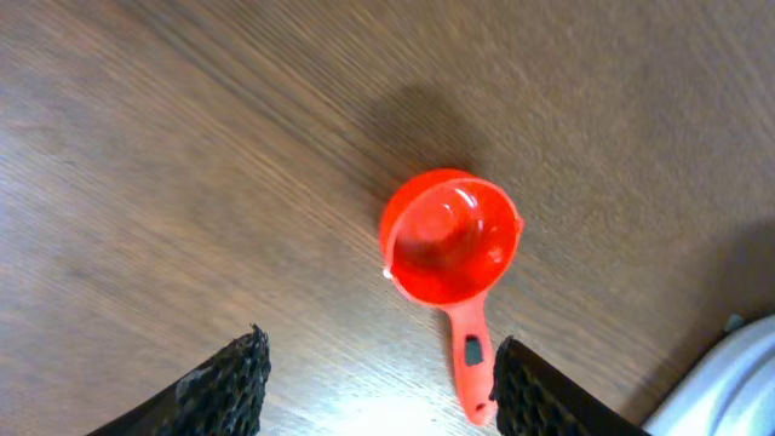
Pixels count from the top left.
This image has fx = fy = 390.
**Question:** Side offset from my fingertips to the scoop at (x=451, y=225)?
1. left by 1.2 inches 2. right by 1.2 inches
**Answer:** 2.

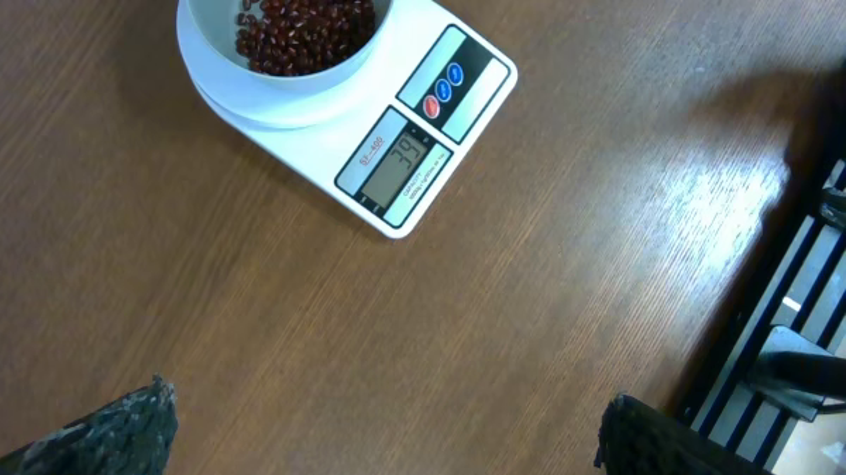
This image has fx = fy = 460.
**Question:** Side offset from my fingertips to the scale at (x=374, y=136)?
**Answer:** left by 0.6 inches

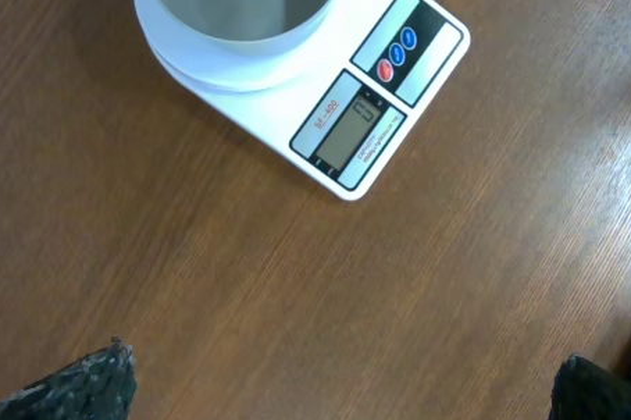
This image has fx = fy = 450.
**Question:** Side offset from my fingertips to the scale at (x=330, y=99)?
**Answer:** left by 0.6 inches

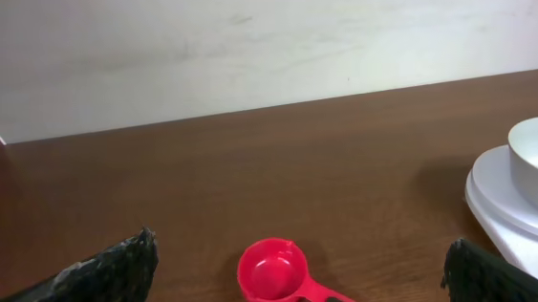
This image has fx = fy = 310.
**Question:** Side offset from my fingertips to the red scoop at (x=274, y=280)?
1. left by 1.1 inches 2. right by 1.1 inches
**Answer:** 1.

